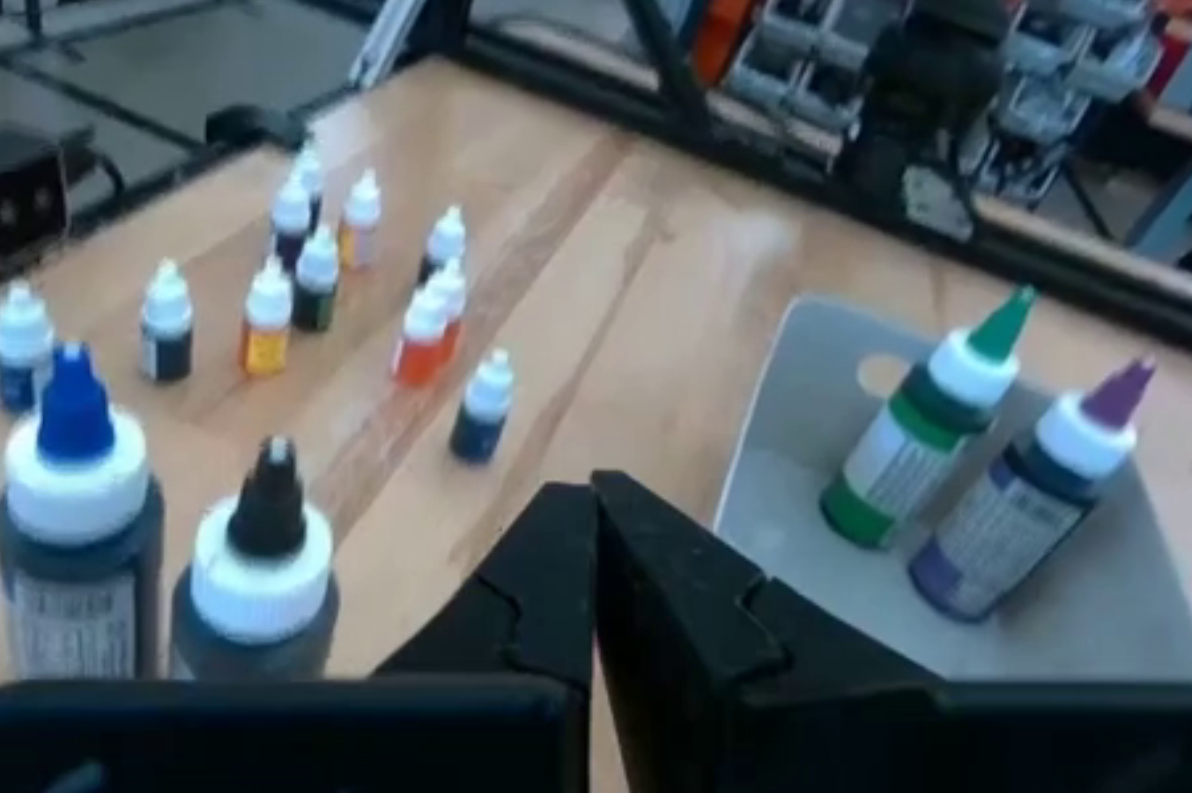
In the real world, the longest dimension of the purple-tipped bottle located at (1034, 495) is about 4.5in.
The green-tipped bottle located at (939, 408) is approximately 1.2in in width.
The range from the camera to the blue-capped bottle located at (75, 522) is 6.9in.
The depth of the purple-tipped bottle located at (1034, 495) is 11.7in.
